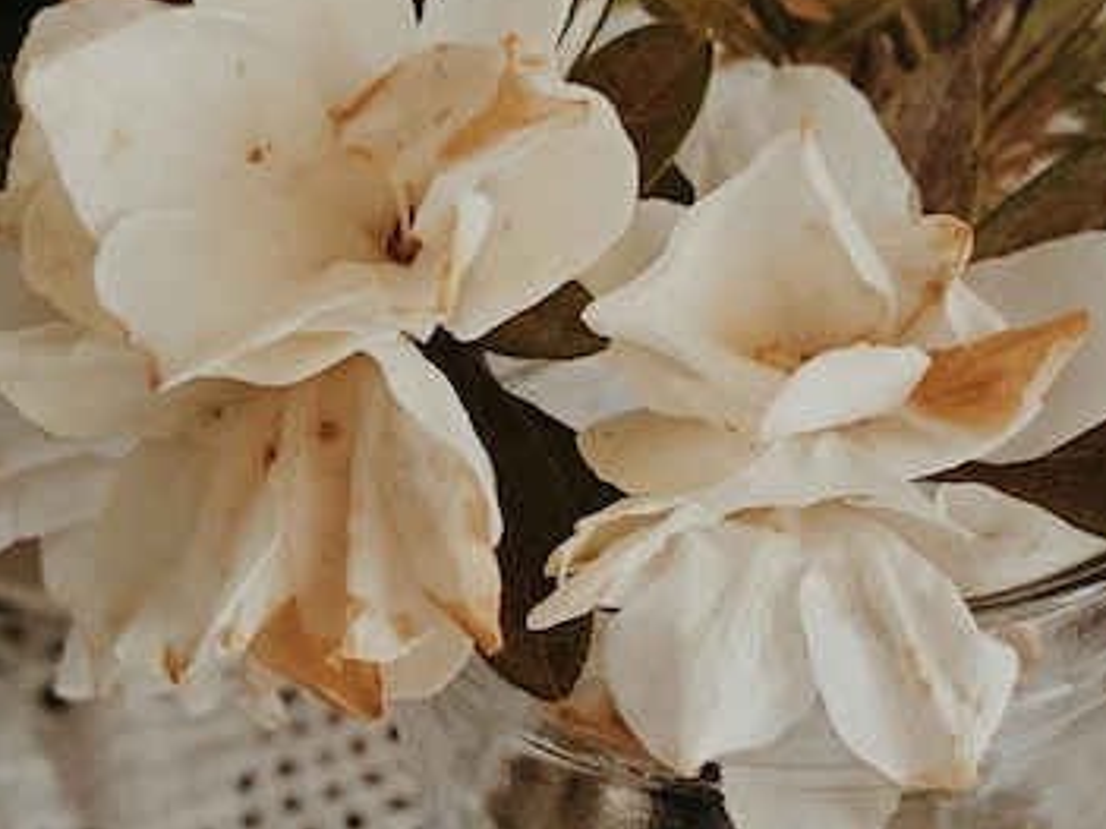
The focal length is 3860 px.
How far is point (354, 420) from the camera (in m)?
0.37
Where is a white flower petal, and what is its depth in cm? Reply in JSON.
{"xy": [190, 124], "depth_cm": 35.9}
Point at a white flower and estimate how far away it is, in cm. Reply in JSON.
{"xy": [830, 464], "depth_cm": 37.1}
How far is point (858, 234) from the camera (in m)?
0.37
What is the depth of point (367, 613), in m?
0.36
